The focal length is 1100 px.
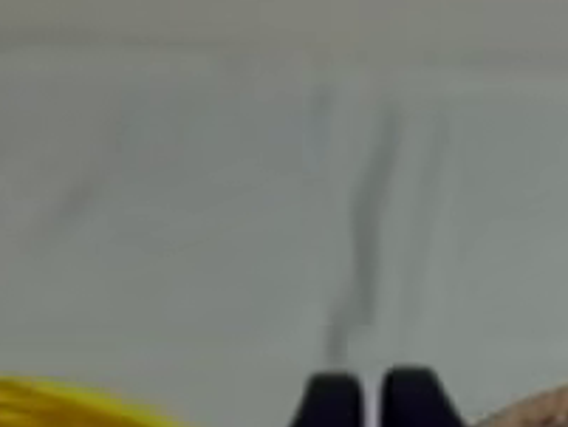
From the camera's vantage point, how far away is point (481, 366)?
637 millimetres

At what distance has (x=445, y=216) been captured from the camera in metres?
0.708

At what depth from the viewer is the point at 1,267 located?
62.6 centimetres

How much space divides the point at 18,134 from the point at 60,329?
0.499ft

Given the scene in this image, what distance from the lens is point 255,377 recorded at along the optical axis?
607mm

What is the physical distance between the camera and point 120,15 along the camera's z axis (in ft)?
2.389

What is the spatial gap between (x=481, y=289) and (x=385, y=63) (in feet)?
0.642

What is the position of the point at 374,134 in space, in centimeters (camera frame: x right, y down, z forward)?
(6.1, -5.4, 74.2)

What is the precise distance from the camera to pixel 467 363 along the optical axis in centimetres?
63.6

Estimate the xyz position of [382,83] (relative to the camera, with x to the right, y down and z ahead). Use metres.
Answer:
(0.070, -0.092, 0.774)

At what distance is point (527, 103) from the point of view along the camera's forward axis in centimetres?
78.4

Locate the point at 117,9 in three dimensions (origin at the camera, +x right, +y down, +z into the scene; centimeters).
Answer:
(-11.3, -13.6, 72.5)

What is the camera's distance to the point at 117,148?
701 mm

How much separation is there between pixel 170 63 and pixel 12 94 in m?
0.113

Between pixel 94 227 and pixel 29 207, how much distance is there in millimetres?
42

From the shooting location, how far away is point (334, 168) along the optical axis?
719 millimetres
